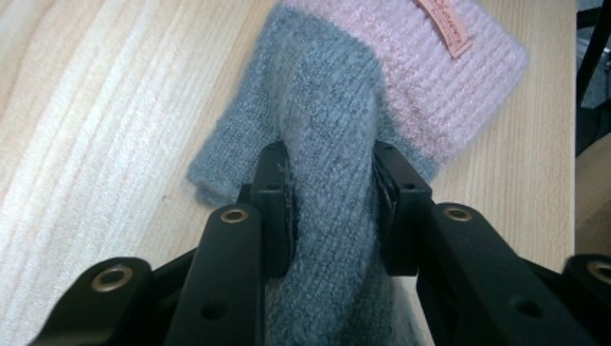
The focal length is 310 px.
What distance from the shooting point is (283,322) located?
0.07 meters

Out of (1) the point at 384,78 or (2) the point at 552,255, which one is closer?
(1) the point at 384,78

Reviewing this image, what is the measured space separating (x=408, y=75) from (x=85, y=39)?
0.408 feet

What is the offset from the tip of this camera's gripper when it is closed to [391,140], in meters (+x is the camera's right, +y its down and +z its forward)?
(0.026, -0.007, 0.004)

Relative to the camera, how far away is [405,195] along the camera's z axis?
7.4 centimetres

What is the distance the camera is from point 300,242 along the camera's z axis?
0.258 ft

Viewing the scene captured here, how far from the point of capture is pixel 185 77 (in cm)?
12.1

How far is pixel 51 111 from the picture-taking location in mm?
110

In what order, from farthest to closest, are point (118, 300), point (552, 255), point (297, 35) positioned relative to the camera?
1. point (552, 255)
2. point (297, 35)
3. point (118, 300)

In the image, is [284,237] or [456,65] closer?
[284,237]

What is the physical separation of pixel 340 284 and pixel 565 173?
12.6 cm

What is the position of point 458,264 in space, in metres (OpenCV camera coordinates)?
(0.028, 0.017, 0.058)

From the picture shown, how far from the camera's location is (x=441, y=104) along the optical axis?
0.373ft

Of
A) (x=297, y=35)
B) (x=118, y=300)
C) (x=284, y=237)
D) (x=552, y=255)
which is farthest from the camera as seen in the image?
(x=552, y=255)

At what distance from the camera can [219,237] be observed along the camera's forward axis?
0.214 feet

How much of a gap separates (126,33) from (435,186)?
0.443 ft

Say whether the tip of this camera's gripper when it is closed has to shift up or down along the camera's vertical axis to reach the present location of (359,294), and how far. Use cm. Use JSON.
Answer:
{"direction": "down", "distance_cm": 3.4}

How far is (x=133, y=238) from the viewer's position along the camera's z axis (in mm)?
103

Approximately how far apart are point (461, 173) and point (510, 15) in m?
0.09

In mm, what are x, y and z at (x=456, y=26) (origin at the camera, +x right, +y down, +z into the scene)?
(58, -57, 121)

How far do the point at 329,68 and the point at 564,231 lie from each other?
0.12m

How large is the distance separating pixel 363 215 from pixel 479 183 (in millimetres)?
75

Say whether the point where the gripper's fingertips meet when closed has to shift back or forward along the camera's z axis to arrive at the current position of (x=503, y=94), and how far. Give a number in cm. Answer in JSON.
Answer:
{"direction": "forward", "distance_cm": 2.1}

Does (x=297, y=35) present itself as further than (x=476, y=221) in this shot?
Yes

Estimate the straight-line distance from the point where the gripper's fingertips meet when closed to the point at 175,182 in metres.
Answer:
0.05

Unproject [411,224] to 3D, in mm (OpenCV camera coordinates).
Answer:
(26, 13, 77)

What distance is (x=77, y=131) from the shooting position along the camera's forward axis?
10.9 cm
